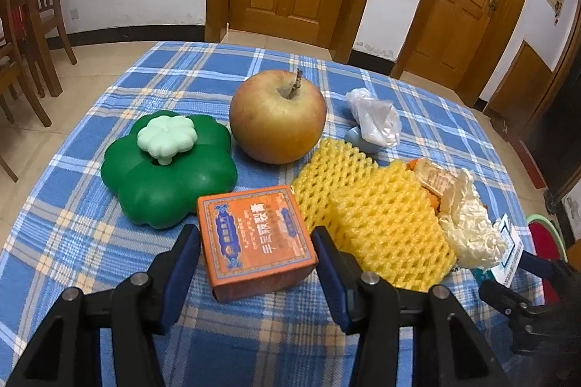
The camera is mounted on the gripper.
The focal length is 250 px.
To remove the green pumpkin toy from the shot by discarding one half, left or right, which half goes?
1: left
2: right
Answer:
1
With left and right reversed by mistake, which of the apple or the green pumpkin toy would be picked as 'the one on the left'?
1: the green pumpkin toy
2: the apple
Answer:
2
